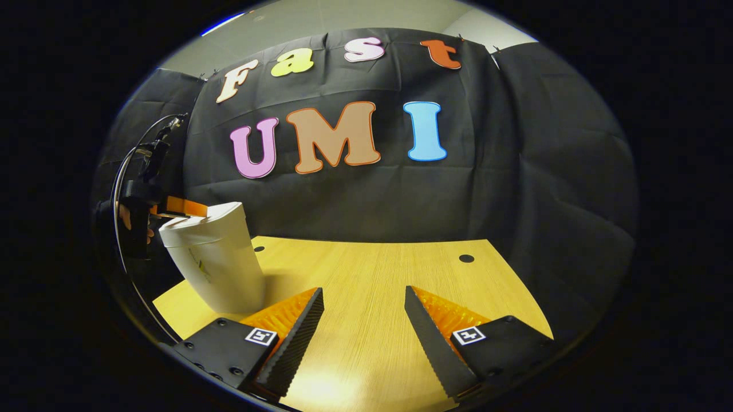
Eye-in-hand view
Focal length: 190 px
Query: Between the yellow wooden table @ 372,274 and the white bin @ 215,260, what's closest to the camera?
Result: The white bin.
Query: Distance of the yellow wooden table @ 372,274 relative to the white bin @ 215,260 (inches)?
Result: 16.2 inches.
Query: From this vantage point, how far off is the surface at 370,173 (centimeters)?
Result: 69.2 centimeters.
